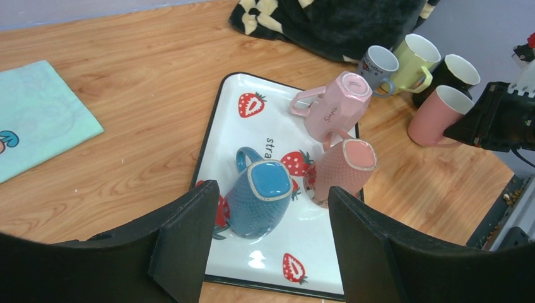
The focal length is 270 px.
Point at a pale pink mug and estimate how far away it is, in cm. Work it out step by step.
Location: (344, 167)
Opposite edges: (317, 159), (363, 185)
Size in the image = sqrt((363 - 317)^2 + (185 - 159)^2) = 53 px
True size: about 7.4 cm
Distance from the camera = focal length * true size / size in the image = 270 * 7.4 / 53 = 37.7 cm
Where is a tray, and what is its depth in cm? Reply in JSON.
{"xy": [246, 261], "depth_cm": 35.3}
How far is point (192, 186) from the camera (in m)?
0.374
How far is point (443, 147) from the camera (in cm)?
58.2
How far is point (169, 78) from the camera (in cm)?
47.0
